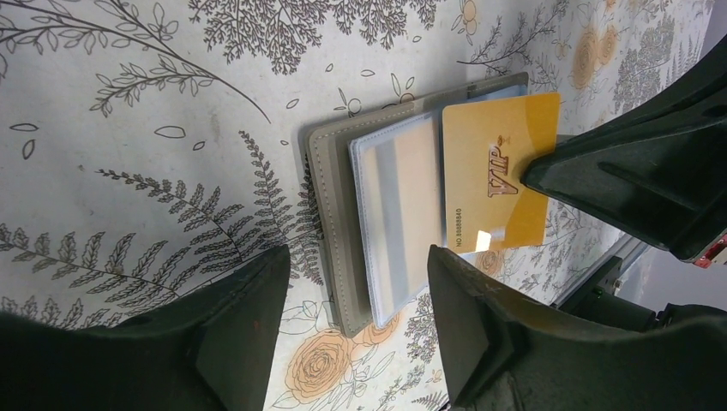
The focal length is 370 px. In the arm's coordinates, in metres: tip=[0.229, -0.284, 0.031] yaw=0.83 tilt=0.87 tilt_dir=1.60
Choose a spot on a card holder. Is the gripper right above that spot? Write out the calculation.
Card holder: pixel (329, 139)
Where the gripper would land: (337, 244)
Offset right in the picture ≈ -0.003 m
Offset up in the picture ≈ 0.045 m
Picture right, in the arm's axes = (cos(yaw), sin(yaw)) = (cos(0.83), sin(0.83)) = (0.675, 0.738)
Picture up, in the arm's axes = (-sin(yaw), cos(yaw)) = (-0.738, 0.675)
Move = offset right * picture right + offset up * picture up = -0.003 * (0.675, 0.738) + 0.045 * (-0.738, 0.675) = (-0.035, 0.028) m
New position = tip + move = (0.229, -0.284) + (-0.035, 0.028) = (0.194, -0.256) m
Length of the move = sqrt((-0.035)^2 + 0.028^2) = 0.045 m
Lined up (within 0.02 m)? 0.045 >= 0.02, so no
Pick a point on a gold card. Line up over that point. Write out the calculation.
Gold card: pixel (501, 132)
Where the gripper would land: (337, 244)
Offset right in the picture ≈ 0.077 m
Offset up in the picture ≈ 0.045 m
Picture right, in the arm's axes = (cos(yaw), sin(yaw)) = (cos(0.83), sin(0.83)) = (0.675, 0.738)
Picture up, in the arm's axes = (-sin(yaw), cos(yaw)) = (-0.738, 0.675)
Move = offset right * picture right + offset up * picture up = 0.077 * (0.675, 0.738) + 0.045 * (-0.738, 0.675) = (0.019, 0.087) m
New position = tip + move = (0.229, -0.284) + (0.019, 0.087) = (0.248, -0.197) m
Length of the move = sqrt(0.019^2 + 0.087^2) = 0.089 m
Lined up before moving (within 0.02 m)? 0.089 >= 0.02, so no
